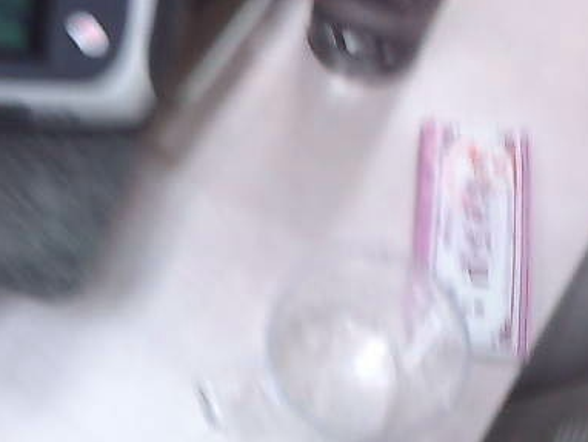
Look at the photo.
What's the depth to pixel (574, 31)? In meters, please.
0.443 meters from the camera.
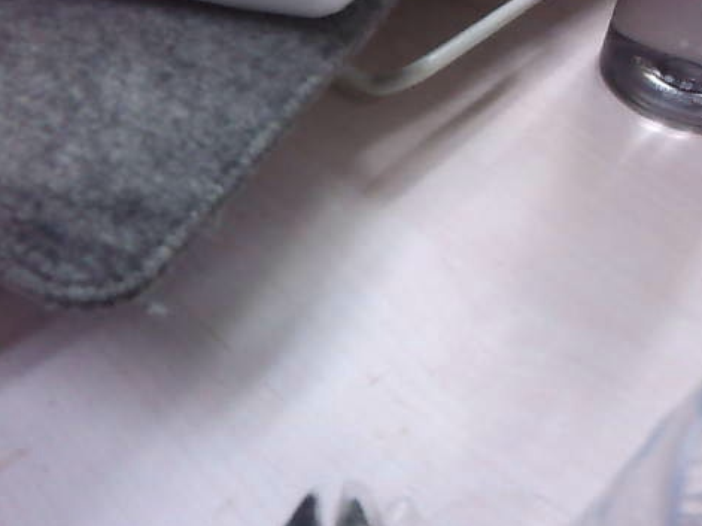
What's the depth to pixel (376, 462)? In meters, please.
0.164 meters from the camera.
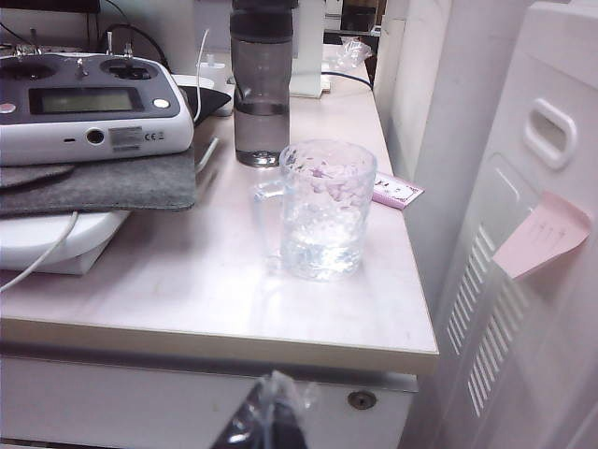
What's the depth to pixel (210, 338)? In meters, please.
0.307 meters from the camera.
